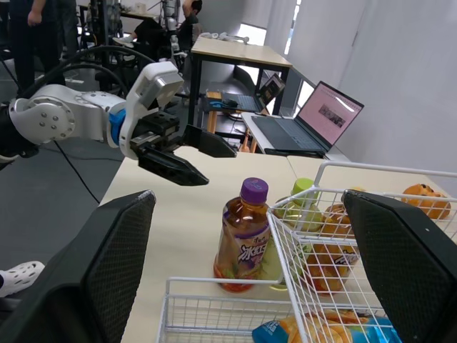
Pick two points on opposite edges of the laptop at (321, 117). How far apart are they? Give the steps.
Real size ~ 36.5 cm
Edge pixels: (273, 144), (355, 100)
Size in the image = sqrt((355 - 273)**2 + (144 - 100)**2) = 93 px
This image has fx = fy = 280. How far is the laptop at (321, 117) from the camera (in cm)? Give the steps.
Distance = focal length * real size / size in the image = 280 * 36.5 / 93 = 109.9 cm
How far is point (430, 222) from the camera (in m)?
0.071
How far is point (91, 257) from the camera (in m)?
0.059
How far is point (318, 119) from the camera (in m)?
1.197
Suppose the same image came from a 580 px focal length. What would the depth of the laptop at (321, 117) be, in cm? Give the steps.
Distance = focal length * real size / size in the image = 580 * 36.5 / 93 = 227.6 cm
